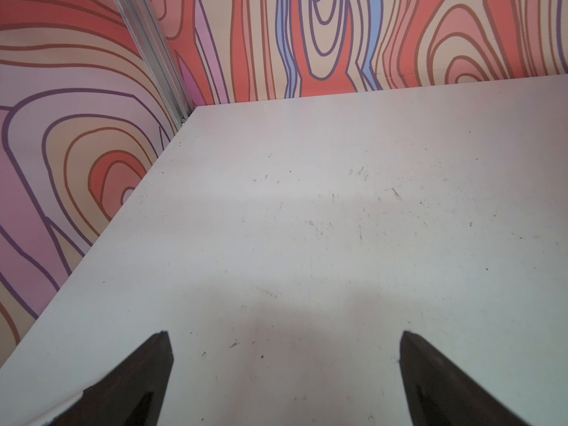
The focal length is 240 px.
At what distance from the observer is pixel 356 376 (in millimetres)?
149

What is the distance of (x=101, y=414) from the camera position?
0.203 ft

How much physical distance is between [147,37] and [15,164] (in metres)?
0.26

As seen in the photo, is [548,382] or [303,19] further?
[303,19]

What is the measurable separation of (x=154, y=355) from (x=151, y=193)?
25.2 centimetres

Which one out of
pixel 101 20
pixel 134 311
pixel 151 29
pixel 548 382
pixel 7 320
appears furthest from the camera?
pixel 151 29

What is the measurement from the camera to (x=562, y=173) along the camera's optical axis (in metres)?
0.22

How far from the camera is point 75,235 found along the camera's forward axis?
302 millimetres

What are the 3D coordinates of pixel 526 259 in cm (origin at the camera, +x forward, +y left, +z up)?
(17.6, -17.5, -3.2)

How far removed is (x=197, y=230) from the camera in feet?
0.81

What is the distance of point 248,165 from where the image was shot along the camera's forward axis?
0.993 ft

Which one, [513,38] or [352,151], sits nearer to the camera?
[352,151]

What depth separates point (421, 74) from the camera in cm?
37.4

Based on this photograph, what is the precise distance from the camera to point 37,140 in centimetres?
26.1

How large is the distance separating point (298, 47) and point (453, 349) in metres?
0.40

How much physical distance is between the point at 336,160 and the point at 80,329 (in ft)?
0.92

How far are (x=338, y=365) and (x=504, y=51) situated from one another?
447 millimetres

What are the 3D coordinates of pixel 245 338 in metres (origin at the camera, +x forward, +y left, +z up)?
(0.173, 0.027, -0.083)

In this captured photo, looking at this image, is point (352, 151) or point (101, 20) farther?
point (101, 20)

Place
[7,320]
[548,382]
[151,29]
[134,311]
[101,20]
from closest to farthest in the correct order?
[548,382], [134,311], [7,320], [101,20], [151,29]

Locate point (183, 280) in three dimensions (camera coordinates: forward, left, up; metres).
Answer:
(0.212, 0.087, -0.055)

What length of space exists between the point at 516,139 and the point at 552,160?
3.7 centimetres

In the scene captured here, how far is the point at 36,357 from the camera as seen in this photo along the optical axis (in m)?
0.19
